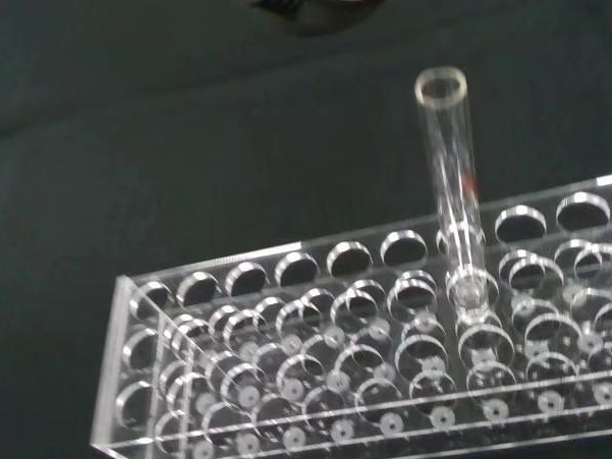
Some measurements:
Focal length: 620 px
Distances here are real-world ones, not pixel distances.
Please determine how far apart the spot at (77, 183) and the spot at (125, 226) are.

about 7.1 centimeters

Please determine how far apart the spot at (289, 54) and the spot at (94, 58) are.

about 19.5 centimeters

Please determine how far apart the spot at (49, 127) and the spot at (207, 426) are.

about 32.6 centimeters

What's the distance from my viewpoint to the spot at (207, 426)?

about 31.2 centimeters

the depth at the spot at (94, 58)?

about 56.3 centimeters

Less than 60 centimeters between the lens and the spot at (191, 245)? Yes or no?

yes

